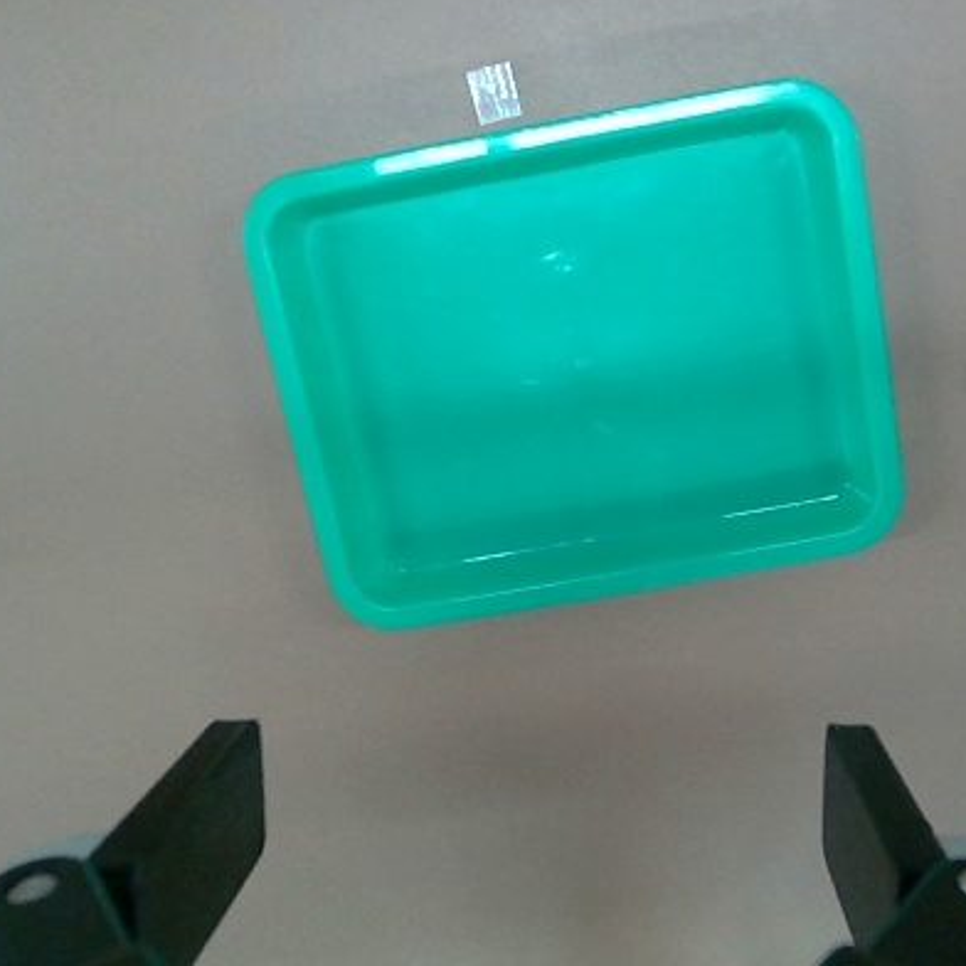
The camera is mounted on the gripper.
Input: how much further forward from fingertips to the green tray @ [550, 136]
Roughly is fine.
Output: 36 centimeters
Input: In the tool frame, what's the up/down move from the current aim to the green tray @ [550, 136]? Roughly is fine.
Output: 16 centimeters up
